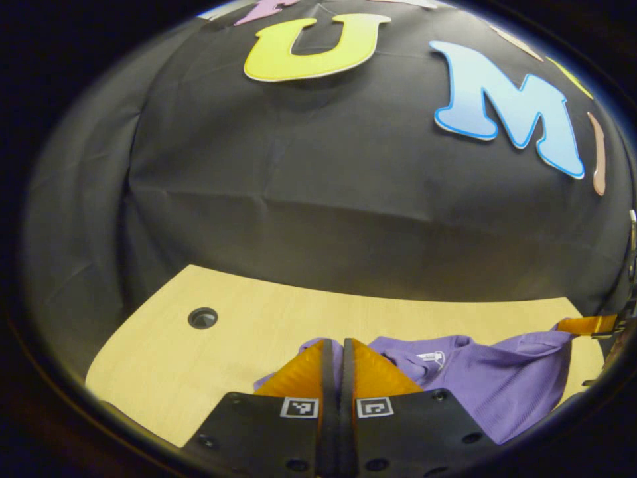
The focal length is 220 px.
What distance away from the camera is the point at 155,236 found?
573mm

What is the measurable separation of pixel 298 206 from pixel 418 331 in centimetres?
35.5

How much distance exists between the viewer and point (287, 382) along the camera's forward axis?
8.1cm

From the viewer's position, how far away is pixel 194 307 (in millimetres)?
349

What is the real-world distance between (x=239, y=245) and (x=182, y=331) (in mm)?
262

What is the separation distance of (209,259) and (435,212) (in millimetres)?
557

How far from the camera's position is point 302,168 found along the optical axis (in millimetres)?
375

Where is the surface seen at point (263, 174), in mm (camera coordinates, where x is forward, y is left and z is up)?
(399, 113, 147)

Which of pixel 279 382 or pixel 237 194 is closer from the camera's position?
pixel 279 382

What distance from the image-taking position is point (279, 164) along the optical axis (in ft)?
1.26

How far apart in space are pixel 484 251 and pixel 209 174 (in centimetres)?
63.8

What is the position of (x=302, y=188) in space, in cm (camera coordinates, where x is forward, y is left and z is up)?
(38.9, 3.0, 10.8)

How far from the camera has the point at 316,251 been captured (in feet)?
1.41

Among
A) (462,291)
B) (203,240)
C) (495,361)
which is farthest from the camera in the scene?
(203,240)

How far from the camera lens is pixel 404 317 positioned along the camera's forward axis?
36.7cm

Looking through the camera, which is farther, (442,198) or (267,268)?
(267,268)

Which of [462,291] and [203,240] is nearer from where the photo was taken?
[462,291]

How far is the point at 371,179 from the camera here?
13.83 inches

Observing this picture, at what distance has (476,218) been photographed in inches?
12.60

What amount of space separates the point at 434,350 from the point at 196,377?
37.8 centimetres

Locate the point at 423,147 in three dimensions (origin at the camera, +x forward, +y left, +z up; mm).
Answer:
(305, -177, 185)

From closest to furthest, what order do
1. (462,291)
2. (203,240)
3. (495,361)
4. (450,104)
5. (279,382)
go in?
(279,382), (495,361), (450,104), (462,291), (203,240)

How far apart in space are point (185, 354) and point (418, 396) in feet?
1.12
